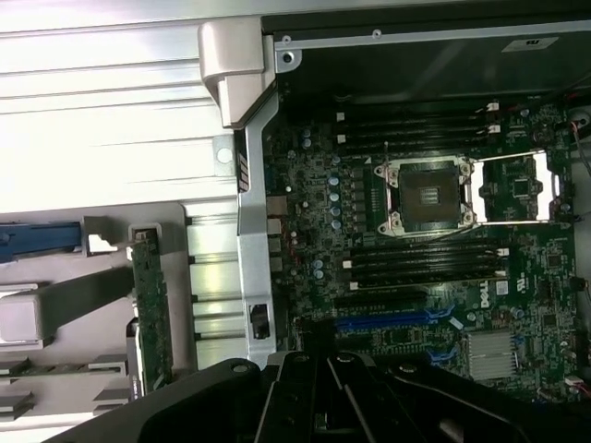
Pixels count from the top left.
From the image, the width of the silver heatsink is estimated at 44 millimeters.
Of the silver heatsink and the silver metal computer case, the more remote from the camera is the silver heatsink.
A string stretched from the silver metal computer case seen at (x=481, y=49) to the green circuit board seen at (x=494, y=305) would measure 237 millimeters.
